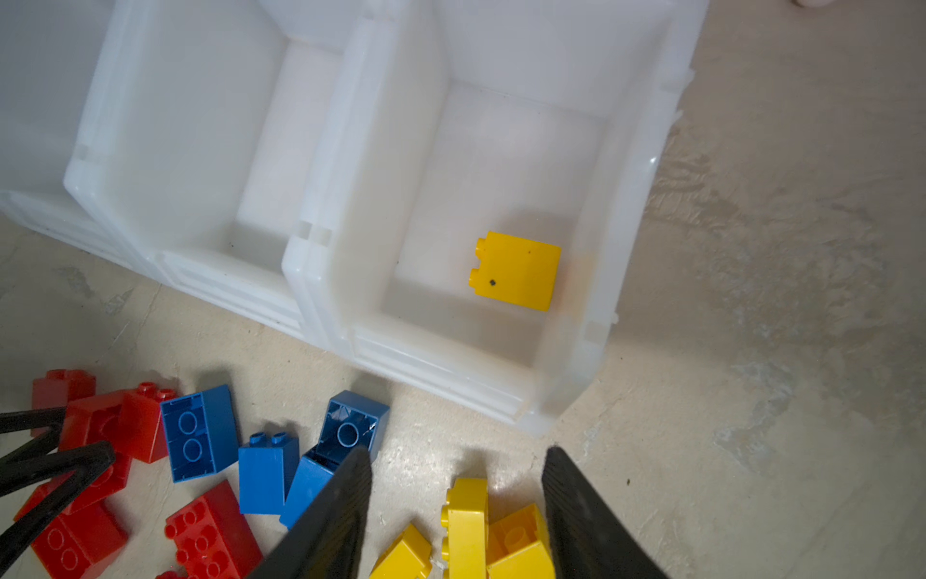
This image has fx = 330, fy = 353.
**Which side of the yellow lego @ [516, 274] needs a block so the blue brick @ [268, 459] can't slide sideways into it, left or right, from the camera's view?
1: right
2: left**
2

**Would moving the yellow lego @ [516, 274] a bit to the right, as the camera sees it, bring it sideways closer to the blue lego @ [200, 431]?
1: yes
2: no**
2

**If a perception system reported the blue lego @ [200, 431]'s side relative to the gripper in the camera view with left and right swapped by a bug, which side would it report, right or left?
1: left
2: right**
2

